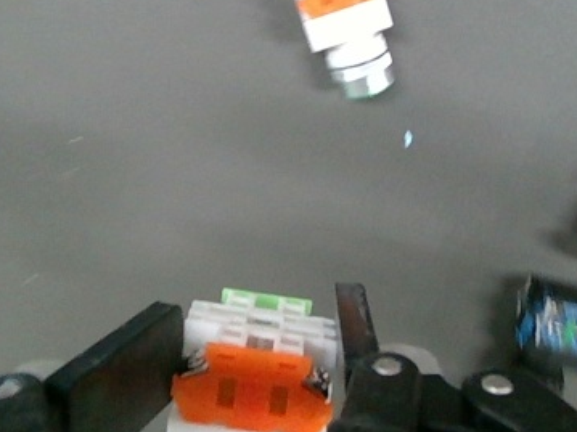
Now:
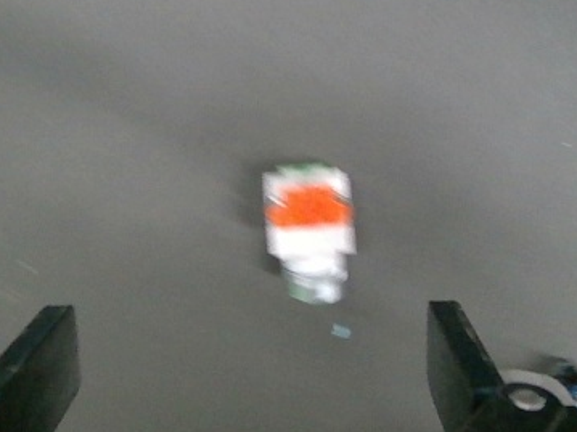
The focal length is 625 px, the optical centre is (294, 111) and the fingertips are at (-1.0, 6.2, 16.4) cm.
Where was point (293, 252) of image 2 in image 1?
[332, 43]
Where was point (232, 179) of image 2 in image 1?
out of view
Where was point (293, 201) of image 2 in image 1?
out of view
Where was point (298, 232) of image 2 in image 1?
[330, 15]
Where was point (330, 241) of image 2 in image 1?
[365, 19]
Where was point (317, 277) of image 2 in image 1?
[362, 65]
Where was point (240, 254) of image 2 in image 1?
[283, 76]
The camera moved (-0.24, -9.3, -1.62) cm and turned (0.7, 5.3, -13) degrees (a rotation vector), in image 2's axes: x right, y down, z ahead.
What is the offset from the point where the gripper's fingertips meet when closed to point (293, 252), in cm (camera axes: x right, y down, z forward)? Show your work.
In image 1: (332, 43)
Lens distortion: small
With the camera's turn undone = (332, 43) rotated by (-0.7, -5.3, 13) degrees = (288, 55)
Parallax in y = 55 - 252 = -197 px
Pixels from centre = 55 - 111 = -56 px
Depth = (focal length * move down - pixels from centre * move ahead) / parallax = (625 * (-9.3) - (-56) * (-1.62)) / (-197) = (-5812.5 - 90.72) / (-197) = -5903.22 / (-197) = 30.0 cm
Right of the camera = (x - centre x) * depth / focal length = (293 - 294) * 30.0 / 625 = 0.0 cm
Down from the camera = (y - centre y) * depth / focal length = (252 - 111) * 30.0 / 625 = 6.8 cm
Offset = (right, down, depth) - fingertips = (0.0, 6.8, 30.0) - (-1.0, 6.2, 16.4) = (1.0, 0.6, 13.6) cm
Would closing now pinch that exact spot? no
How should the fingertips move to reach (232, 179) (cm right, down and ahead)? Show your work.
In image 1: out of view, so can't triangulate
Estimated depth ~ 31.5 cm
Right of the camera = (x - centre x) * depth / focal length = (232 - 294) * 31.5 / 625 = -3.1 cm
Down from the camera = (y - centre y) * depth / focal length = (179 - 111) * 31.5 / 625 = 3.4 cm
Offset = (right, down, depth) - fingertips = (-3.1, 3.4, 31.5) - (-1.0, 6.2, 16.4) = (-2.1, -2.8, 15.1) cm
Would closing now pinch that exact spot? no
